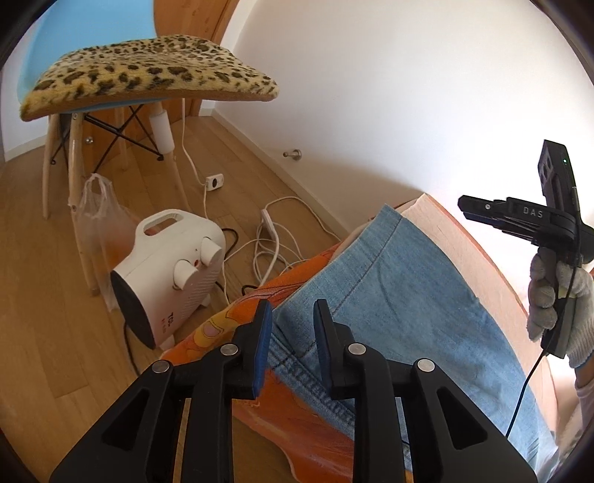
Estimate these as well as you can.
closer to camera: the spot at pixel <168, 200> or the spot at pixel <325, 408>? The spot at pixel <325, 408>.
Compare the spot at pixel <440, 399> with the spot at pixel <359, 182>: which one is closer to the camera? The spot at pixel <440, 399>.
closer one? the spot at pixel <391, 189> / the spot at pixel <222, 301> The spot at pixel <222, 301>.
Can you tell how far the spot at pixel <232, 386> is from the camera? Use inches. Roughly 2.5 inches.
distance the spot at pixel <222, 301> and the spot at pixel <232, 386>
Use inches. Roughly 17.6 inches.
